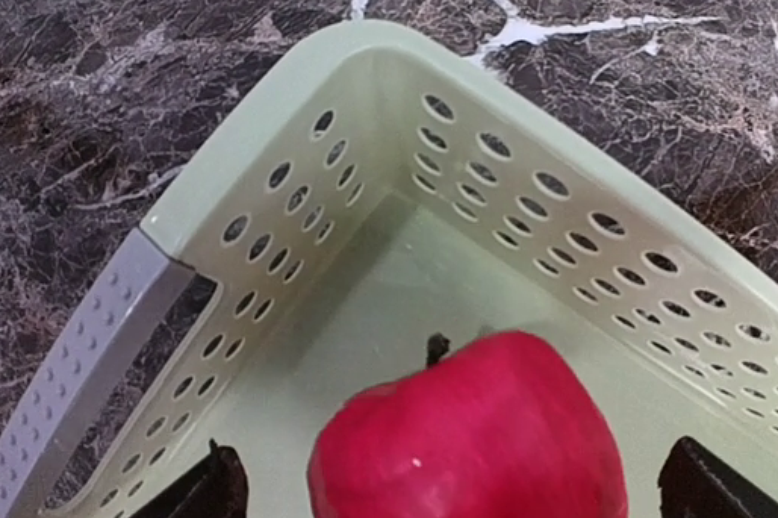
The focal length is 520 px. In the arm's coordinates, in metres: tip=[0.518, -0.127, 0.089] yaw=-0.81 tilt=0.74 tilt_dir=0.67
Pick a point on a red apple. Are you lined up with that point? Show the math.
Red apple: at (479, 458)
Where the gripper would land if it went straight down: (456, 477)
Offset right in the image ≈ 0.004 m
Offset up in the image ≈ 0.006 m
Image right, in the arm's axes = (cos(yaw), sin(yaw)) = (cos(-0.81), sin(-0.81)) = (0.689, -0.724)
Image up, in the arm's axes = (-sin(yaw), cos(yaw)) = (0.724, 0.689)
Move = offset right × image right + offset up × image up = 0.004 × (0.689, -0.724) + 0.006 × (0.724, 0.689) = (0.007, 0.001) m
New position = tip + move = (0.518, -0.127) + (0.007, 0.001) = (0.525, -0.126) m
Distance to move = √(0.007² + 0.001²) = 0.007 m
Lined up (within 0.02 m)? 0.007 < 0.02, so yes
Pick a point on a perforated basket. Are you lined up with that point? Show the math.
Perforated basket: at (385, 200)
Where the gripper would land if it went straight down: (456, 477)
Offset right in the image ≈ -0.017 m
Offset up in the image ≈ 0.078 m
Image right, in the arm's axes = (cos(yaw), sin(yaw)) = (cos(-0.81), sin(-0.81)) = (0.689, -0.724)
Image up, in the arm's axes = (-sin(yaw), cos(yaw)) = (0.724, 0.689)
Move = offset right × image right + offset up × image up = -0.017 × (0.689, -0.724) + 0.078 × (0.724, 0.689) = (0.045, 0.066) m
New position = tip + move = (0.518, -0.127) + (0.045, 0.066) = (0.563, -0.061) m
Distance to move = √(0.045² + 0.066²) = 0.080 m
Lined up (within 0.02 m)? 0.080 ≥ 0.02, so no
